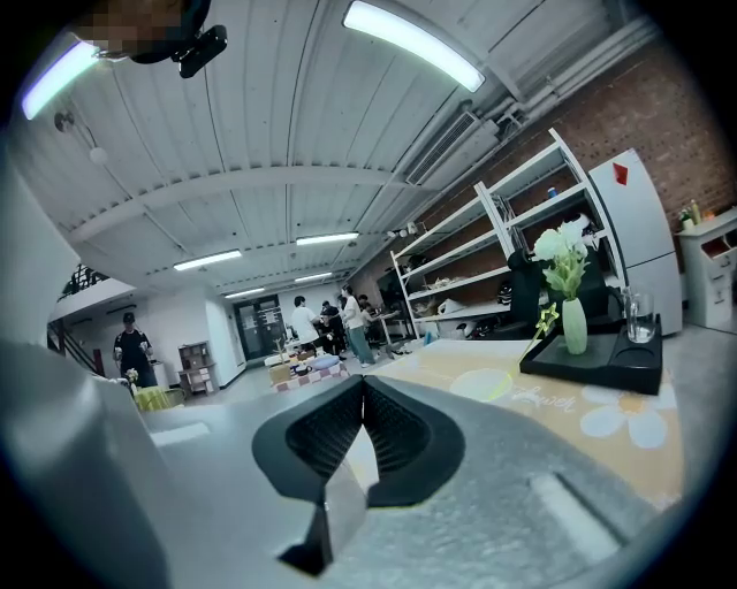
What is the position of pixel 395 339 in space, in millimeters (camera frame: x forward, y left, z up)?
(4305, -802, -1284)

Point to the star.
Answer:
(552, 311)

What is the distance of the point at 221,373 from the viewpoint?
3505 mm

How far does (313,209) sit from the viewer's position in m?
2.74

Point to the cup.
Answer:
(639, 316)

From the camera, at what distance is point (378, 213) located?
11.255ft

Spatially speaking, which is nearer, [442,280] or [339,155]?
[339,155]

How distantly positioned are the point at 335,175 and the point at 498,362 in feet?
7.79

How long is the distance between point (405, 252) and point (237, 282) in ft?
15.68

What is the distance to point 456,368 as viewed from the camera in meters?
0.47

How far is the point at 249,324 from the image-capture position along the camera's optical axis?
486.5 centimetres

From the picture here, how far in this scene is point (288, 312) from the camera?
4989 millimetres

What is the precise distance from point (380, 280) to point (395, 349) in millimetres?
1859

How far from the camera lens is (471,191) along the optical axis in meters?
2.18

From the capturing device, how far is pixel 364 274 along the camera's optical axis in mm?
5848

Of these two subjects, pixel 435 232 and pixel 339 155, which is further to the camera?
pixel 435 232

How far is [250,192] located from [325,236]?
1.46 metres

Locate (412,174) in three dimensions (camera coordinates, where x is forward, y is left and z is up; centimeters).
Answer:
(215.0, -69.0, 164.1)

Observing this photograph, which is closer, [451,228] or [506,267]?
[506,267]
